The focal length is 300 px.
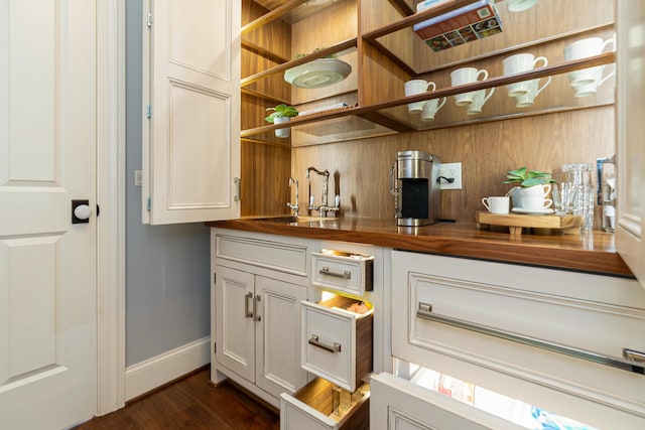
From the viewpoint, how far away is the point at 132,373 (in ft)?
5.14

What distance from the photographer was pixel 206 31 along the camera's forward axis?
147cm

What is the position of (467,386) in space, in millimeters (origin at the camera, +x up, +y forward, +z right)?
(-582, 1026, 491)

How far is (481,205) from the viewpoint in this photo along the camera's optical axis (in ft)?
4.57

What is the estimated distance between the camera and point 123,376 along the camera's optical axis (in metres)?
1.53

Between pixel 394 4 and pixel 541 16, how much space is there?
618mm

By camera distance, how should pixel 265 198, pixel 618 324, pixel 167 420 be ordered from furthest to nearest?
1. pixel 265 198
2. pixel 167 420
3. pixel 618 324

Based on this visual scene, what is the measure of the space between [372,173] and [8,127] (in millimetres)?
1649

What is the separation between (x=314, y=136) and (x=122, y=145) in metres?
1.04

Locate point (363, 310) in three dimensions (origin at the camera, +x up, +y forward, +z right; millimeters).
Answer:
(-371, 1171, 158)

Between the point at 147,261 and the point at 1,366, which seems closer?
the point at 1,366

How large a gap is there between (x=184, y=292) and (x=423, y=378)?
1.40 m

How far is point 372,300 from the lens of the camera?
1.03 metres

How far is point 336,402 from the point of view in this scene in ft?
3.90

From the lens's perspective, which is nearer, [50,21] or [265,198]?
[50,21]

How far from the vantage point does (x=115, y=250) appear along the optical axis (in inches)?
59.4

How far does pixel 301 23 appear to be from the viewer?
6.95 ft

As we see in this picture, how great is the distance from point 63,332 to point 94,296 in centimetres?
18

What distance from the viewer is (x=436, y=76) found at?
1532 millimetres

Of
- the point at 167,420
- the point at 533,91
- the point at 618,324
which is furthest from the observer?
the point at 167,420

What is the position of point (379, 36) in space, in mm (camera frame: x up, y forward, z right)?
(756, 1281, 241)

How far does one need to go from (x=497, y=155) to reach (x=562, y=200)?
12.6 inches
